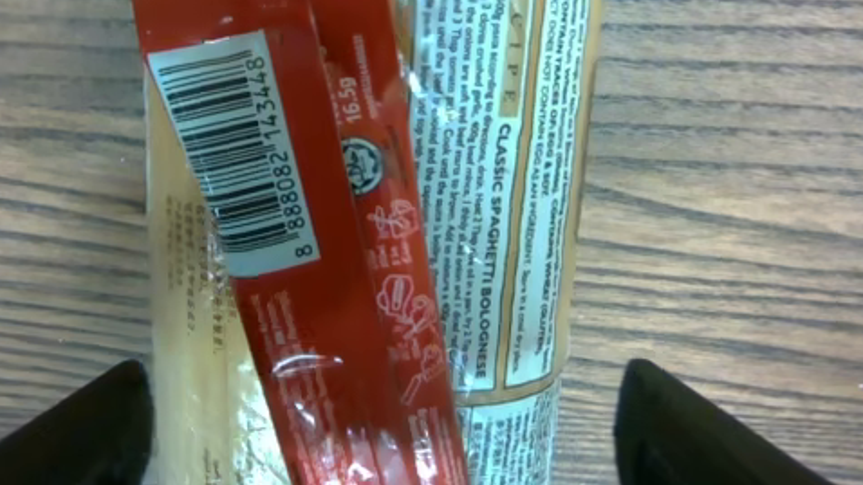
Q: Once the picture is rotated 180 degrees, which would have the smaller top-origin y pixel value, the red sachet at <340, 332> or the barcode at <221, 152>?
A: The red sachet
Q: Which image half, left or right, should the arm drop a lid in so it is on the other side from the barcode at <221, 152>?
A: Right
